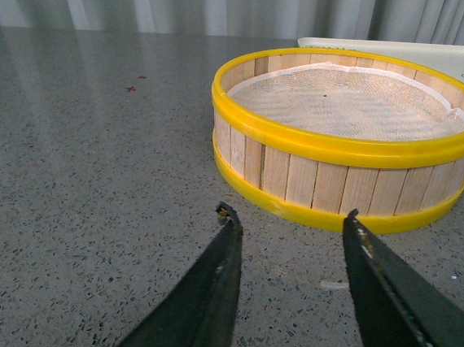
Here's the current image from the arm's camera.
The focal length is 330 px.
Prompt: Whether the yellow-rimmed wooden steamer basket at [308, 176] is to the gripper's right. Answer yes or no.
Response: yes

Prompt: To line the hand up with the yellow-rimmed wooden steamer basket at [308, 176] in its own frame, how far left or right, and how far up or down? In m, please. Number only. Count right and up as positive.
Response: (0.020, -0.037)

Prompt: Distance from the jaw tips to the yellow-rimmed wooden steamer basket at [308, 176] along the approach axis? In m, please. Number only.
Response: 0.087

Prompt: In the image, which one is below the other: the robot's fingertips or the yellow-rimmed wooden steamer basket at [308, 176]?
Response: the robot's fingertips

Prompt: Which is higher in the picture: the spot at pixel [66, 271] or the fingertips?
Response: the fingertips

